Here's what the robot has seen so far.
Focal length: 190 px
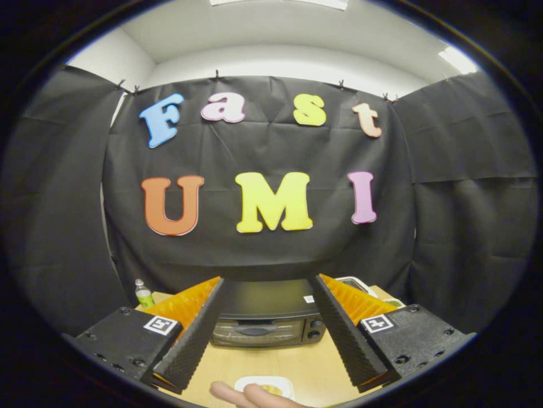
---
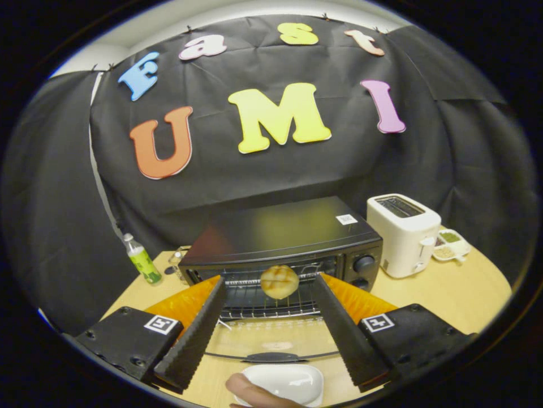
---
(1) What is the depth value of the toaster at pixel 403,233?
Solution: 27.4 cm
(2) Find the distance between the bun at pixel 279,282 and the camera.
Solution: 27.8 cm
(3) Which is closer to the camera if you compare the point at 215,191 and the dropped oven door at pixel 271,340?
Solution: the dropped oven door at pixel 271,340
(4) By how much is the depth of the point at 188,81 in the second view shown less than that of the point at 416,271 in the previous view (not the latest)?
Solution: 23.3 cm
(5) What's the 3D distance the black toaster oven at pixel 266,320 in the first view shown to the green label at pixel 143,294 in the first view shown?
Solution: 43.3 cm
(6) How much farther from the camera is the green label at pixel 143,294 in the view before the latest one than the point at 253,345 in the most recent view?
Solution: 20.5 cm
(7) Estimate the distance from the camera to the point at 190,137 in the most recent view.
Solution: 61.8 cm
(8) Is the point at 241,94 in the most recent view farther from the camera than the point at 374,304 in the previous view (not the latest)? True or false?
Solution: true
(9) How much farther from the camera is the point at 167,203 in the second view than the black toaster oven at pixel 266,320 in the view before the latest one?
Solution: 29.5 cm
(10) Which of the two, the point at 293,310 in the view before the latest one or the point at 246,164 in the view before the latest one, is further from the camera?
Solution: the point at 246,164 in the view before the latest one
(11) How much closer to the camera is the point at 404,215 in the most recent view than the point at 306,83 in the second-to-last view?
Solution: 62.9 cm
